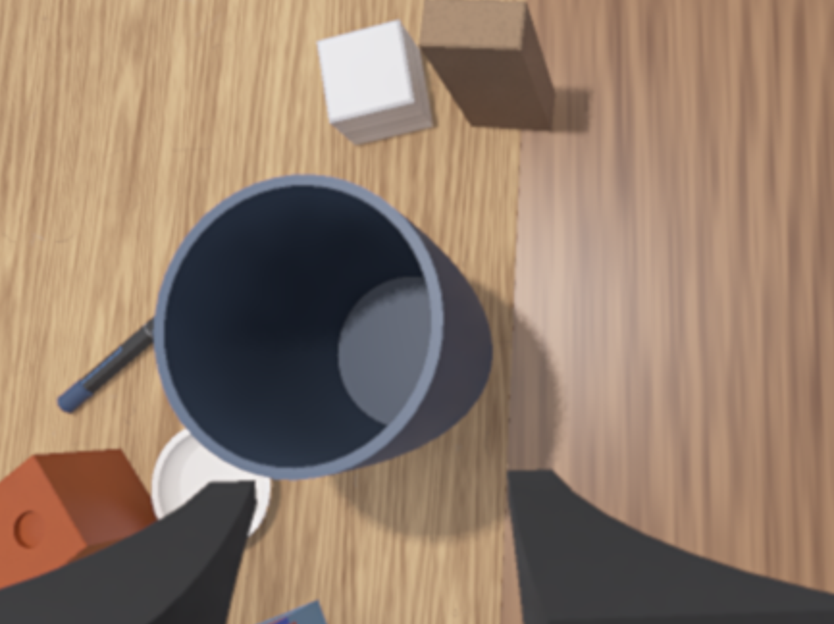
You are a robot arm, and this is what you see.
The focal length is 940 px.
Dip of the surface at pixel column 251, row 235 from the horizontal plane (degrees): 89 degrees
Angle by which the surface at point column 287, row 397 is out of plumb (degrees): 4 degrees
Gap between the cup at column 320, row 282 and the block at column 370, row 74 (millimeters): 52 millimetres
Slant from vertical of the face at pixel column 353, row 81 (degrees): 90 degrees
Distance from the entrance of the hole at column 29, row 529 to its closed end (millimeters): 4 millimetres
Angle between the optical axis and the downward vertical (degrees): 15 degrees
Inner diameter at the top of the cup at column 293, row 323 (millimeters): 76 millimetres
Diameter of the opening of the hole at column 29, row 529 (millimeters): 13 millimetres
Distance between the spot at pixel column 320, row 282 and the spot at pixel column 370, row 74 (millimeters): 82 millimetres
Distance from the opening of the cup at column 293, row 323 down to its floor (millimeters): 126 millimetres
